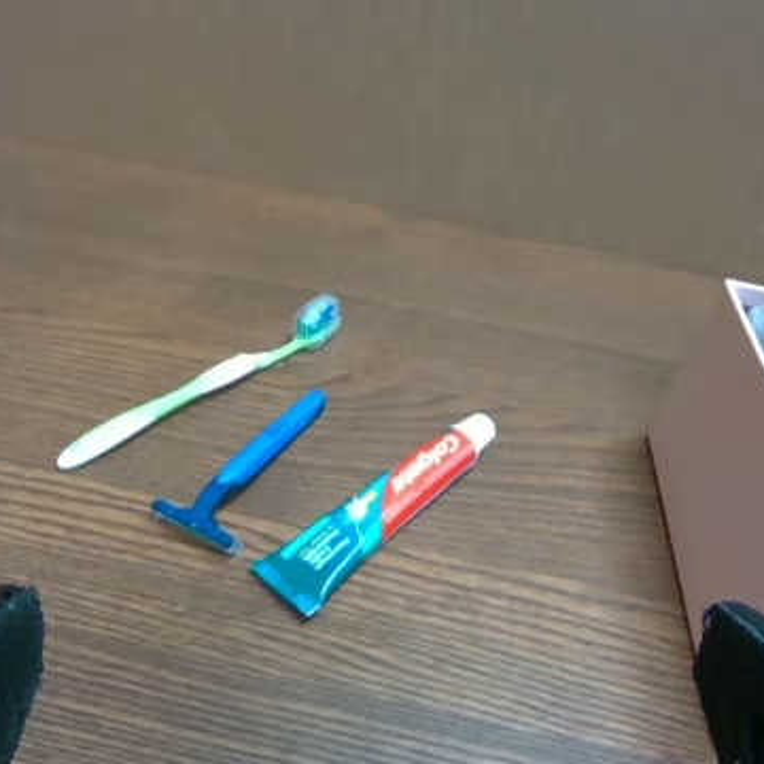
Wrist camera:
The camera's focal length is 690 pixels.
> How far must the arm move sideways so the gripper is aligned with the toothbrush located at <319, 315>?
From here, 3 cm to the left.
> How far must the arm move sideways so the gripper is aligned with the blue plastic handle?
From here, 4 cm to the left.
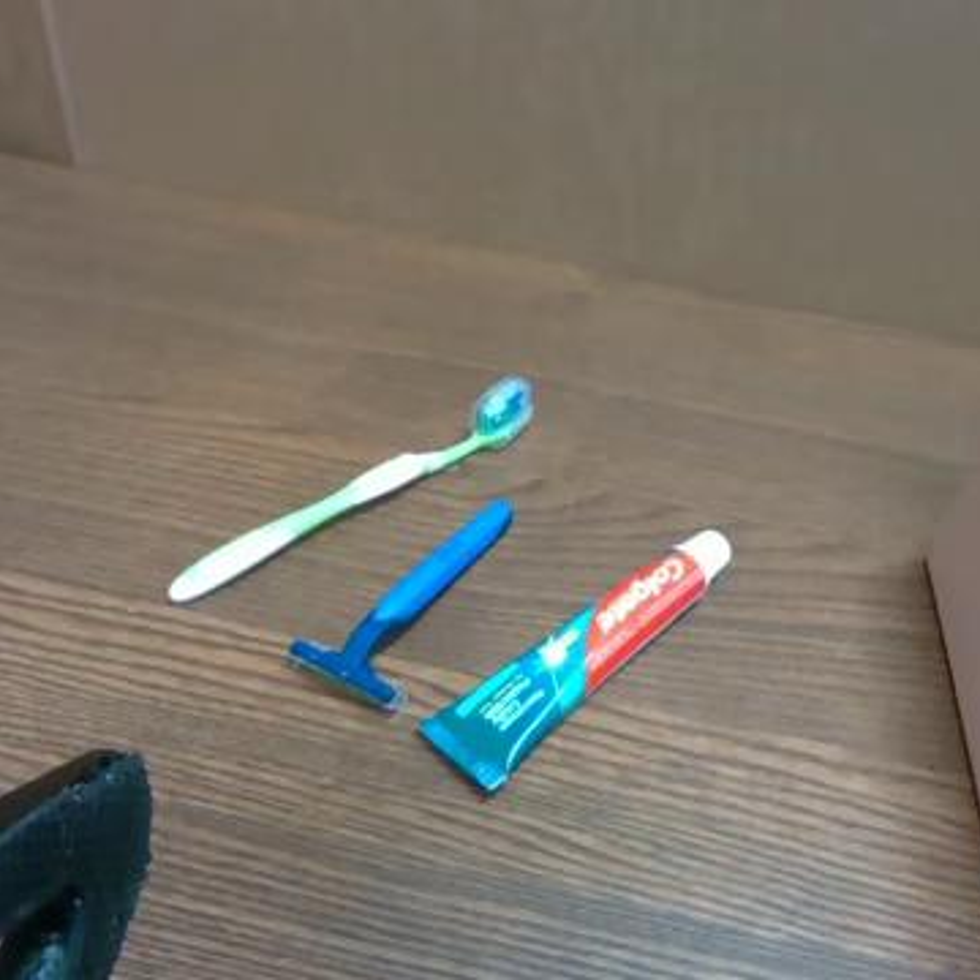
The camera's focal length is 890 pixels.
> How far must the arm move sideways so the gripper is aligned with the toothbrush located at <504, 404>?
From here, 3 cm to the left.
> How far must the arm move sideways so the gripper is aligned with the blue plastic handle?
From here, 4 cm to the left.
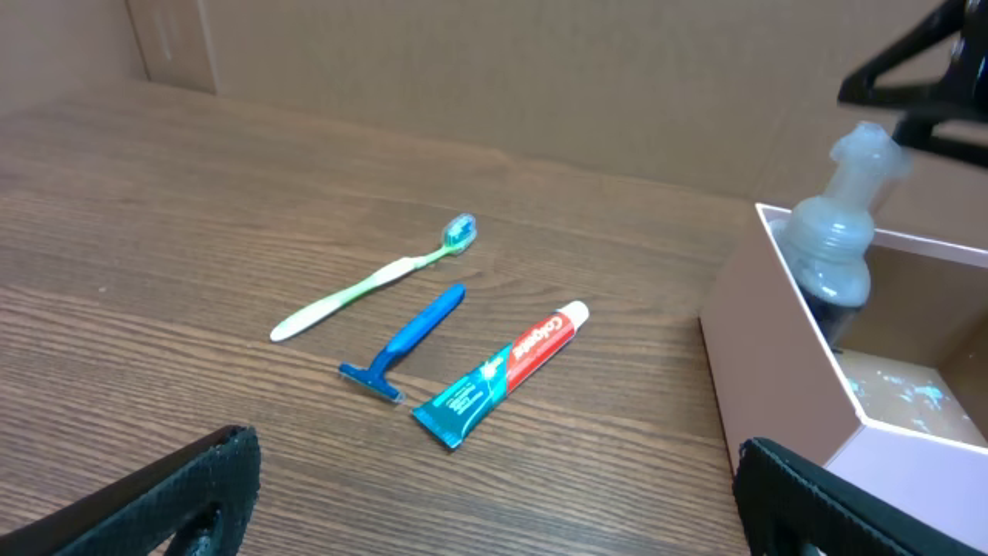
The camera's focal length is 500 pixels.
> How far must the arm move sideways so the gripper is aligned with the blue plastic handle?
From here, 4 cm to the left.
> How far must the arm move sideways so the gripper is aligned with the toothbrush located at <460, 229>?
From here, 3 cm to the left.
